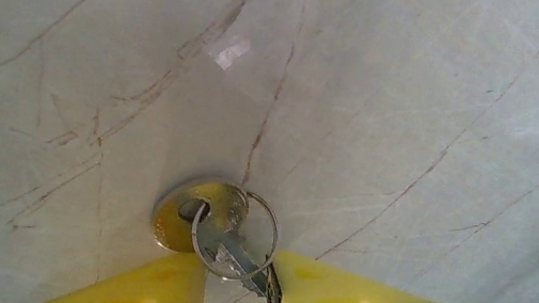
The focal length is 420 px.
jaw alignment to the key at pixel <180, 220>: left by 0.011 metres and up by 0.016 metres
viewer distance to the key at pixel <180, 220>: 0.084 metres
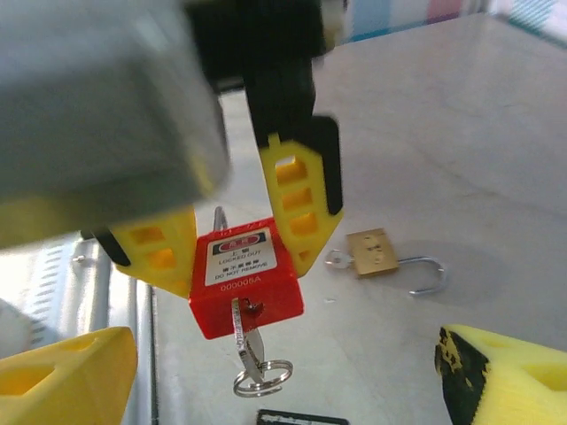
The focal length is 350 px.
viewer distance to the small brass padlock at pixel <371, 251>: 0.336 metres
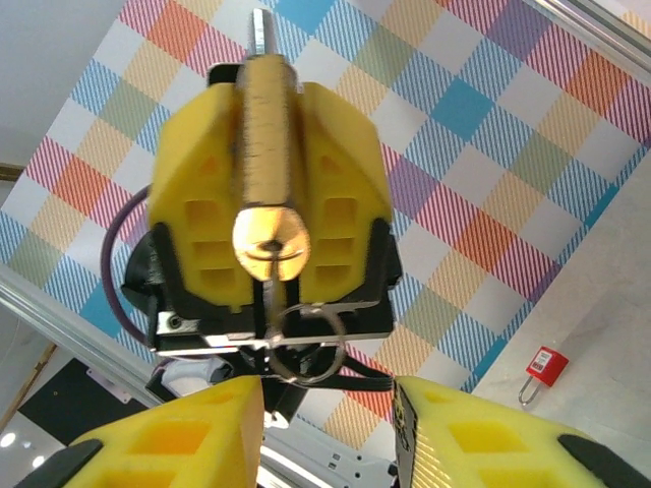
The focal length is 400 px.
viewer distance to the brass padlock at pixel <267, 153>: 0.079 metres
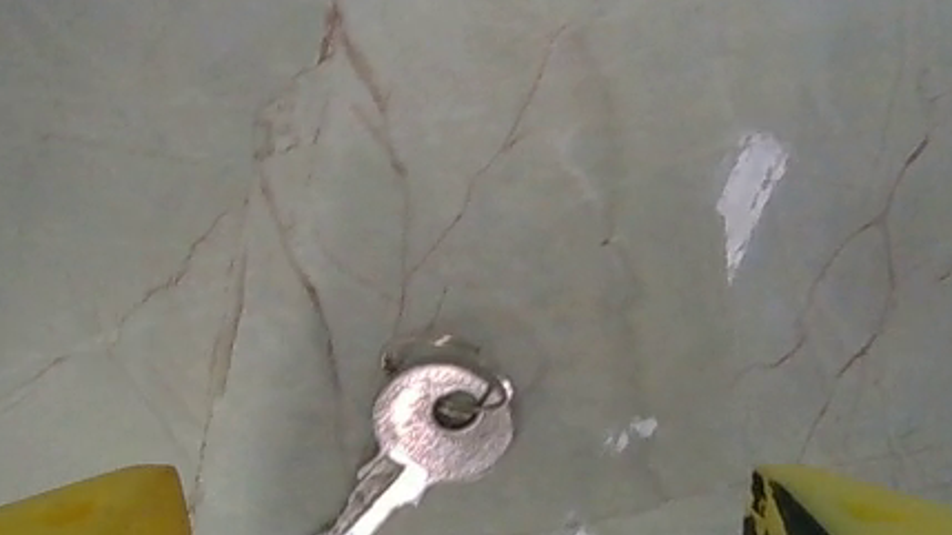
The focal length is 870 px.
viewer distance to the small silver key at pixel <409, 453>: 0.119 metres
